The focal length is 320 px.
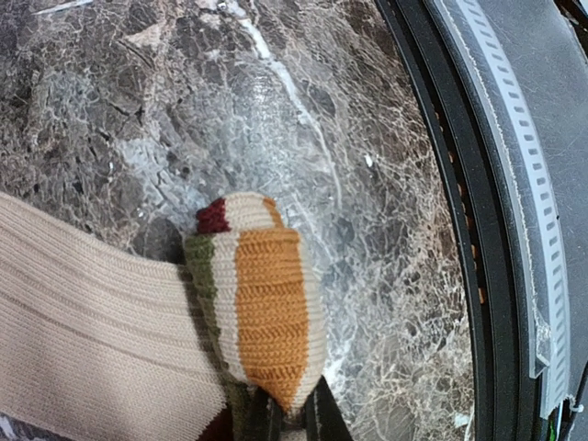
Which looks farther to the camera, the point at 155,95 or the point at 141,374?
the point at 155,95

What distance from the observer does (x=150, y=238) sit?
0.321 ft

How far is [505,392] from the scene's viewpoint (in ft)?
0.46

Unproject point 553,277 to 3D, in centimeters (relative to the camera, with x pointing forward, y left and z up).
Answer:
(16.5, -18.9, -4.0)

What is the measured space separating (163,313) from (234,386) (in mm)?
32

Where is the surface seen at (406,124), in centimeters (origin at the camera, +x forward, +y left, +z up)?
(13.9, -5.7, 4.7)

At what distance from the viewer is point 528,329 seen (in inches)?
5.94

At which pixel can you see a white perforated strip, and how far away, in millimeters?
(535, 184), 169 millimeters

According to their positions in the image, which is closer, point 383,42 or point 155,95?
point 155,95

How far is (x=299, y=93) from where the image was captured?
0.12 m

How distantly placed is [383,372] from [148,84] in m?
0.15

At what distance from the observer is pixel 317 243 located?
0.12 metres

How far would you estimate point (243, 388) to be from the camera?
8.6 centimetres

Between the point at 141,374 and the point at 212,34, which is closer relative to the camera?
the point at 141,374

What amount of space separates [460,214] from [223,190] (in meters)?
0.12

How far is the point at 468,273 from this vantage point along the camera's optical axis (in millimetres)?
139

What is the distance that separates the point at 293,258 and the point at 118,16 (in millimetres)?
125

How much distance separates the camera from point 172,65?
0.354 ft
